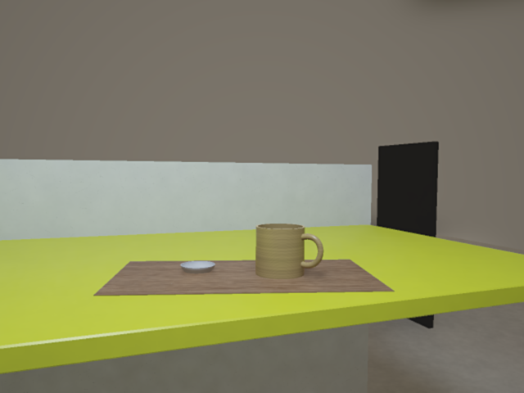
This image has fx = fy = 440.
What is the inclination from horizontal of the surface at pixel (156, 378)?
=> ~90°
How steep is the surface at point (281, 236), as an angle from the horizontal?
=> ~90°
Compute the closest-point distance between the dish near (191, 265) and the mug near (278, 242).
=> ~72mm
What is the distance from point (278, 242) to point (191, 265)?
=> ~180mm
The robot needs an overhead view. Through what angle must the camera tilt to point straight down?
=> ~87°
